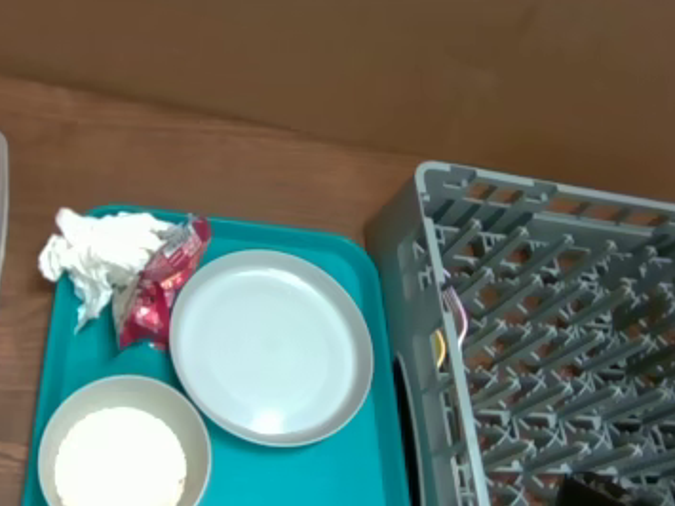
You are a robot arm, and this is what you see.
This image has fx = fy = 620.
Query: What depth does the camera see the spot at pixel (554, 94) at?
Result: 700 millimeters
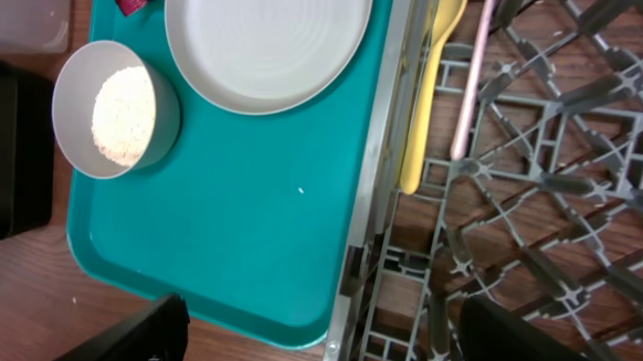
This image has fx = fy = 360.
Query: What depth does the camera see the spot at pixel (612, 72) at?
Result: 239 millimeters
